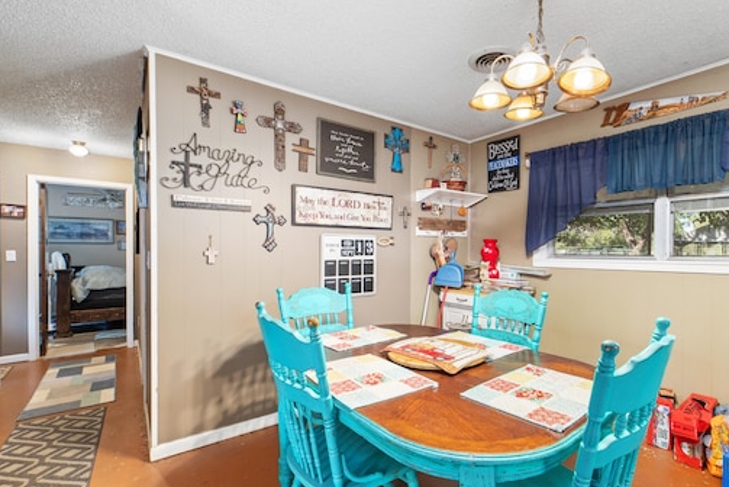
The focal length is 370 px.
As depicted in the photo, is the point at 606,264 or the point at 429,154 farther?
the point at 429,154

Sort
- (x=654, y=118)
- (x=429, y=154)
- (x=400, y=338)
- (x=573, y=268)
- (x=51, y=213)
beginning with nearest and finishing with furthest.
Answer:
(x=400, y=338) < (x=654, y=118) < (x=573, y=268) < (x=429, y=154) < (x=51, y=213)

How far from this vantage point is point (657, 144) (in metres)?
2.31

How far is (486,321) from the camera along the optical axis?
2.39 m

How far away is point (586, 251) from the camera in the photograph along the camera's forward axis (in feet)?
9.47

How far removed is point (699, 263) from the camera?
2.18 meters

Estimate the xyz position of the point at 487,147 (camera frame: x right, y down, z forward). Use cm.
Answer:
(125, -95, 365)

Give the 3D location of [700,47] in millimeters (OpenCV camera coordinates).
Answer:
(1897, -1103, 1959)

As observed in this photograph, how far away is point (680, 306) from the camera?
222 centimetres

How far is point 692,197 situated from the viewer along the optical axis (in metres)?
2.26

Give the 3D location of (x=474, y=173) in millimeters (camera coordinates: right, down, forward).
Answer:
(1163, -723, 3811)

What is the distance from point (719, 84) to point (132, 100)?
13.3ft

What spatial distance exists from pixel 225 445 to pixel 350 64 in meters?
2.53

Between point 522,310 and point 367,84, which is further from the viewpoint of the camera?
point 367,84

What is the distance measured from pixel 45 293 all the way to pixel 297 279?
3.47m

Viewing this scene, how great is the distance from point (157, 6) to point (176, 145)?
727 mm

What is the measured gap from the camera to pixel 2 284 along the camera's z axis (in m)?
4.27

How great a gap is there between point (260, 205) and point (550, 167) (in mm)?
2287

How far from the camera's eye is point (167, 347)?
2.37 metres

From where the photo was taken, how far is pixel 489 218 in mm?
3619

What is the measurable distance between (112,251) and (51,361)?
11.3ft

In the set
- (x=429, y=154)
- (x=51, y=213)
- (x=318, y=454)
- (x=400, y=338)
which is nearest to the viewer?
(x=318, y=454)

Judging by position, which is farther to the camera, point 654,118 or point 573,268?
point 573,268
